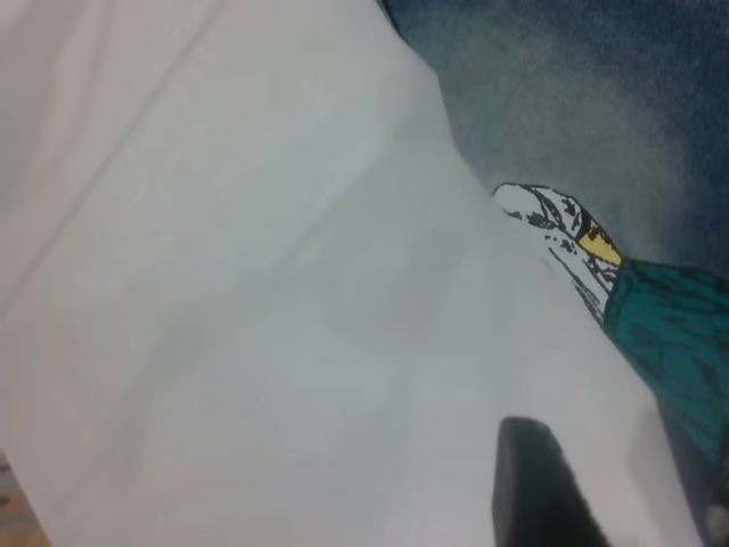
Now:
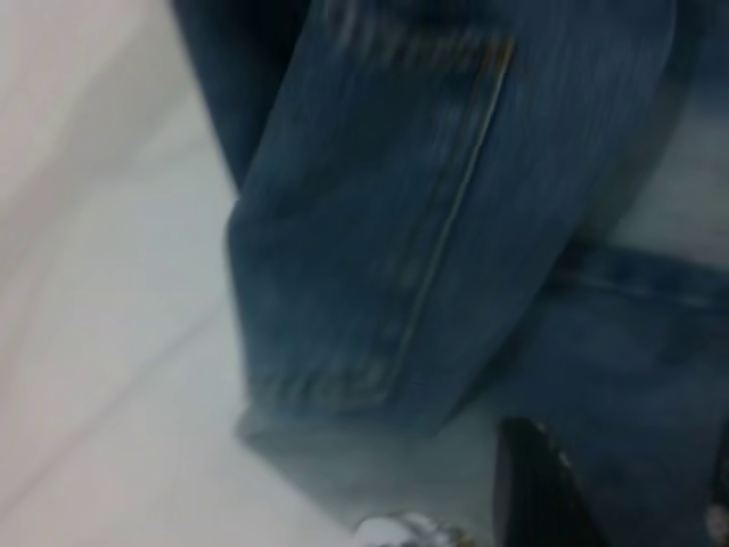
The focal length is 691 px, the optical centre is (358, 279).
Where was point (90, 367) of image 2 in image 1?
[138, 150]
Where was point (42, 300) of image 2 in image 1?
[95, 89]
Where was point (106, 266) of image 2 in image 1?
[149, 53]
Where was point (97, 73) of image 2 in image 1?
out of view
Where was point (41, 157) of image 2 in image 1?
out of view
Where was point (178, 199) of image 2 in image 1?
out of view
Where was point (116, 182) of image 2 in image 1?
out of view
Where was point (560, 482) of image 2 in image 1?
on the gripper
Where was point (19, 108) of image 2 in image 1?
out of view
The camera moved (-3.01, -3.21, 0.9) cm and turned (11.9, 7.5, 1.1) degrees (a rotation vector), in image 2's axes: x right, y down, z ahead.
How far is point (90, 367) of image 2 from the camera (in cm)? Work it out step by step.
Same point in image 1: (138, 150)
Lens distortion: small
Corrected for the turn = (138, 150) rotated by (-11.9, -7.5, -1.1) degrees = (37, 298)
Shift in y = 298 − 367 = -69 px
Pixels from centre = 298 − 279 = 19 px
Depth = (focal length × move down − pixels from centre × move ahead) / shift = (691 × (-3.21) − 19 × 0.9) / (-69) = (-2218.11 − 17.1) / (-69) = -2235.21 / (-69) = 32.4 cm
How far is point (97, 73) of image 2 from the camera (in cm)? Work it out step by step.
Same point in image 1: out of view, so can't triangulate
Depth ≈ 40.3 cm
